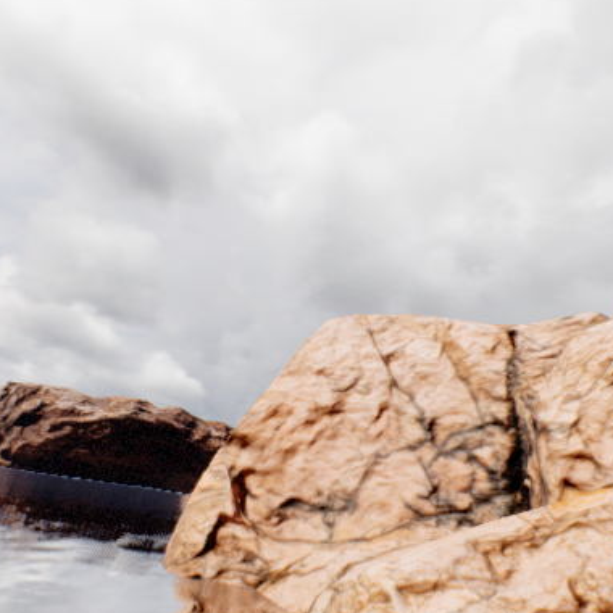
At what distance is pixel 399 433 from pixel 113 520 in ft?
105

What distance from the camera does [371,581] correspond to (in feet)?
87.9

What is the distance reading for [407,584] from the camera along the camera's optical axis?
2540 centimetres

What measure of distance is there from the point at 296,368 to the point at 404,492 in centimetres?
1887

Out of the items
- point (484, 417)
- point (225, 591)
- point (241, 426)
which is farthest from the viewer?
point (241, 426)

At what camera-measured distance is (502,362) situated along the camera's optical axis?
4952cm

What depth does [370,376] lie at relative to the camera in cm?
5512

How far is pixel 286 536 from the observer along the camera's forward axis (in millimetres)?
44040

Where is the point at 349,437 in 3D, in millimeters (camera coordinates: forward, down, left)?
(50439, 13309, -4194)

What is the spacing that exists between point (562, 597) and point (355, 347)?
3757 centimetres

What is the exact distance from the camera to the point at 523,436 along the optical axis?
147 ft

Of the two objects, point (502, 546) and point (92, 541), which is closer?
point (502, 546)

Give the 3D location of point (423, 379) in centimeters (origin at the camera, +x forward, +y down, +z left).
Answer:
(5279, 785, -1194)

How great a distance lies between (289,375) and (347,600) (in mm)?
31546

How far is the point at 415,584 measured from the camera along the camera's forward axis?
2526 centimetres

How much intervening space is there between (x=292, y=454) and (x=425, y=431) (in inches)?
511

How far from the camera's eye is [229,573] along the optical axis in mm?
36931

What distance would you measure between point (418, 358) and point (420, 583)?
31497 mm

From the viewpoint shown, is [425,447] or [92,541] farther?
[425,447]

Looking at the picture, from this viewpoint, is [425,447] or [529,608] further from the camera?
[425,447]

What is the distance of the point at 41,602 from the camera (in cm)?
2638

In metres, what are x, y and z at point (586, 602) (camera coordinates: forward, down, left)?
(21.24, 12.59, -11.78)

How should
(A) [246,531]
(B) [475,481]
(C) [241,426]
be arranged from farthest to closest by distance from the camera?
(C) [241,426]
(B) [475,481]
(A) [246,531]
